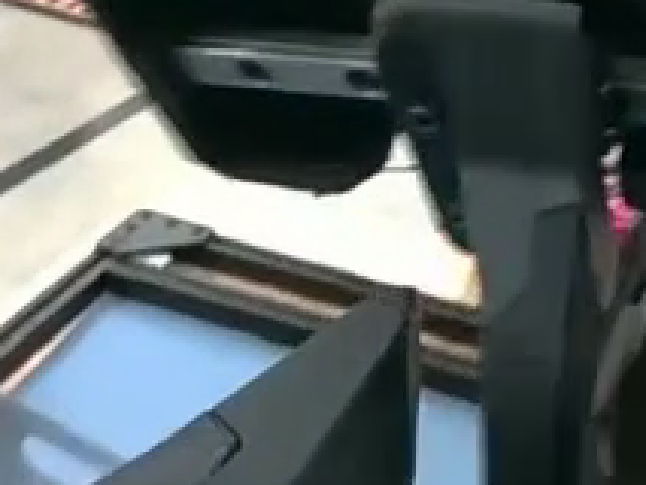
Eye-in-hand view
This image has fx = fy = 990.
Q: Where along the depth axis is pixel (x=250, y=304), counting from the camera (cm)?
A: 66.2 centimetres
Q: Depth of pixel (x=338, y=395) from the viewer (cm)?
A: 8.0 centimetres
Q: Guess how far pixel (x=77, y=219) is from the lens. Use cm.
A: 234.3 centimetres
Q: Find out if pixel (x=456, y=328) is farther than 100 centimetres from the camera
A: no
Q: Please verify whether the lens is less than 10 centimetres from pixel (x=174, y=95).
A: no
